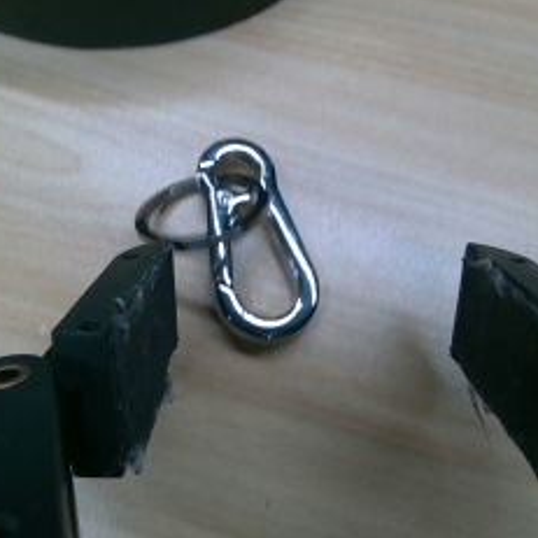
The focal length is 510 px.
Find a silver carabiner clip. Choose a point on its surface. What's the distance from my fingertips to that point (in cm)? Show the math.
Where the fingertips would meet: pixel (313, 290), depth ≈ 11.2 cm
Silver carabiner clip: pixel (262, 329), depth ≈ 11.0 cm
Forward = object depth - fingertip depth = 11.0 - 11.2 = -0.2 cm
Right of the fingertips ≈ -1.1 cm
Down from the fingertips ≈ 0.8 cm
Distance = √(forward² + right² + down²) = √((-0.2)² + (-1.1)² + 0.8²) = 1.4 cm
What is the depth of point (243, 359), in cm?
11.0
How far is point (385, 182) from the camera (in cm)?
12.6
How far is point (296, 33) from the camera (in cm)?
14.0
